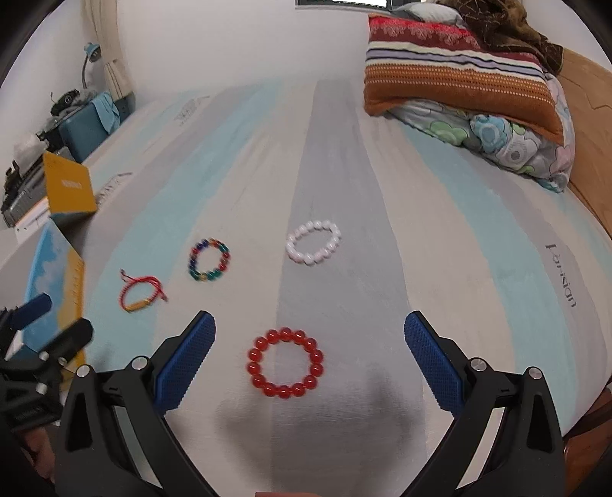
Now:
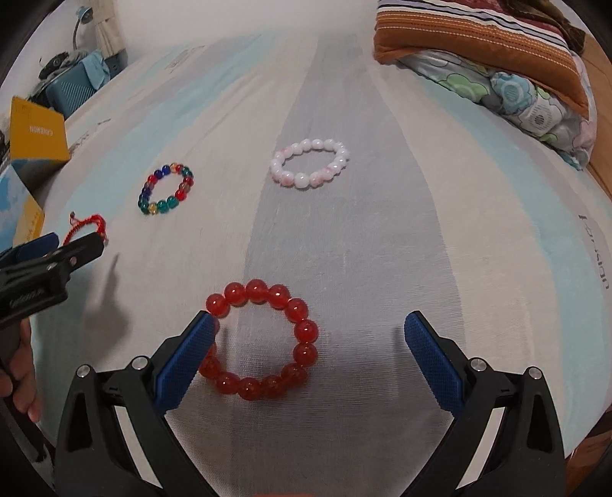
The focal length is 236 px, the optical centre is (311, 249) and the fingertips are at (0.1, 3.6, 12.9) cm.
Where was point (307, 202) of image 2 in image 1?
[314, 274]
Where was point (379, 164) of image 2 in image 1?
[363, 238]
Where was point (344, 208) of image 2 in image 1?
[338, 278]
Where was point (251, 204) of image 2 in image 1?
[275, 277]
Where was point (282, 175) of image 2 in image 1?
[295, 254]
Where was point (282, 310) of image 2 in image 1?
[301, 344]
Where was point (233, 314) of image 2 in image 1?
[271, 348]
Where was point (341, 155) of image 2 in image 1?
[335, 235]
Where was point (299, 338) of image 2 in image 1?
[312, 361]
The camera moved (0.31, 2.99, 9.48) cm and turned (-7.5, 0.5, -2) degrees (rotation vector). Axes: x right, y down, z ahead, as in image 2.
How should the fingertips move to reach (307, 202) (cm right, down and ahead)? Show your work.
Match in image 1: (314, 274)
Lens distortion: small
Corrected for the turn = (314, 274) rotated by (7.5, -0.5, 2) degrees = (312, 243)
Parallax in y = 243 - 202 = 41 px
Pixels from centre = 243 - 249 = -6 px
Depth = (focal length × move down - pixels from centre × move ahead) / parallax = (236 × 2.99 - (-6) × 9.48) / 41 = (705.64 - (-56.88)) / 41 = 762.52 / 41 = 18.6 cm
Right of the camera = (x - centre x) × depth / focal length = (307 - 311) × 18.6 / 236 = -0.3 cm
Down from the camera = (y - centre y) × depth / focal length = (202 - 249) × 18.6 / 236 = -3.7 cm
From the fingertips = (right, down, depth) - fingertips = (-0.3, -3.7, 18.6) - (0.1, 3.6, 12.9) = (-0.4, -7.3, 5.7) cm
Is that point where the fingertips would close? no
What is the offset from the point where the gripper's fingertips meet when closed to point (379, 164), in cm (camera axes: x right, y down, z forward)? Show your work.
Match in image 1: (363, 238)
Lens distortion: too large to triangulate
Depth by eye ≈ 21.2 cm
Right of the camera ≈ 6.5 cm
Down from the camera ≈ -8.2 cm
From the fingertips = (right, down, depth) - fingertips = (6.5, -8.2, 21.2) - (0.1, 3.6, 12.9) = (6.4, -11.8, 8.3) cm
Is that point where the fingertips would close? no
